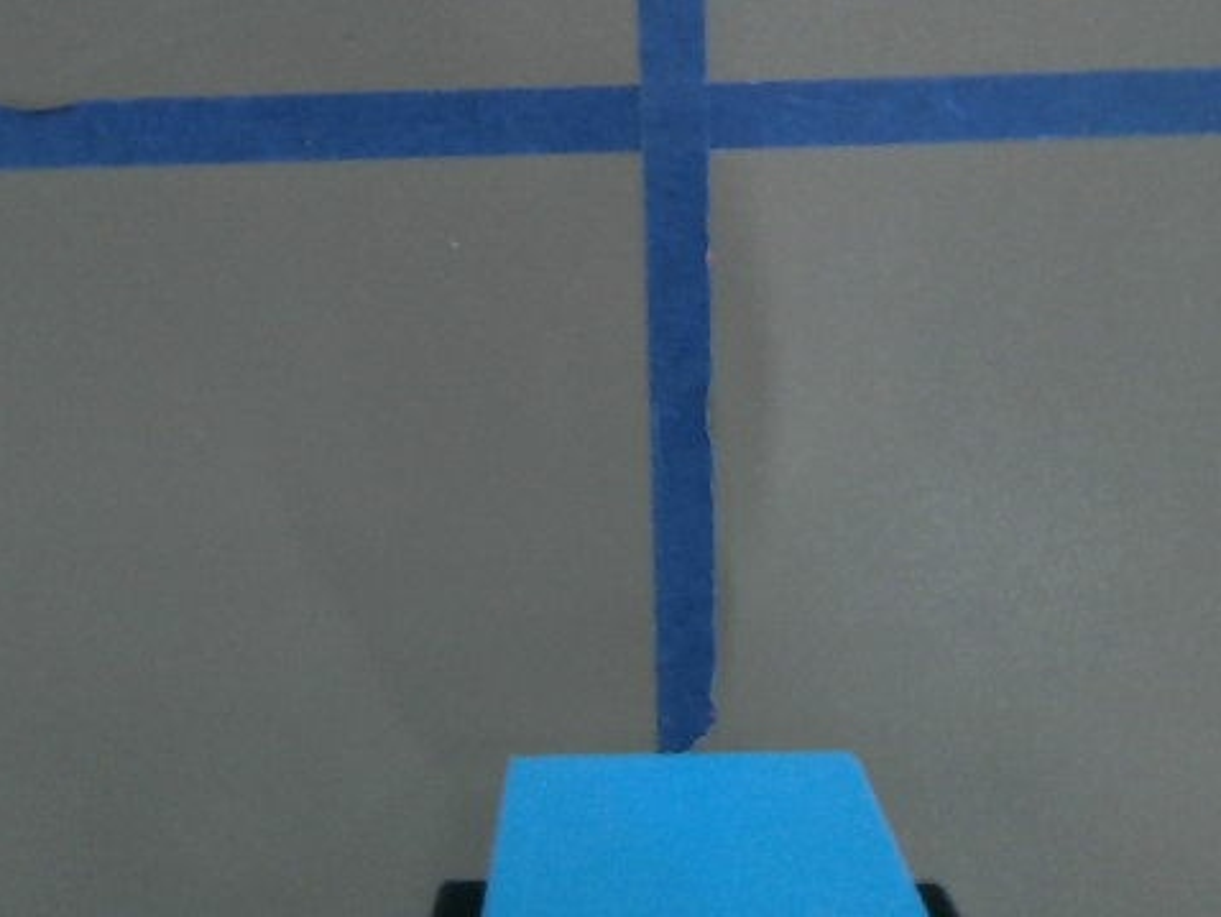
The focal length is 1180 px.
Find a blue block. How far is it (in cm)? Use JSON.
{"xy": [601, 833], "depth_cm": 14.6}
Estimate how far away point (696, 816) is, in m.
0.148
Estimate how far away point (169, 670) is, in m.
0.197
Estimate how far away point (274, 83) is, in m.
0.179
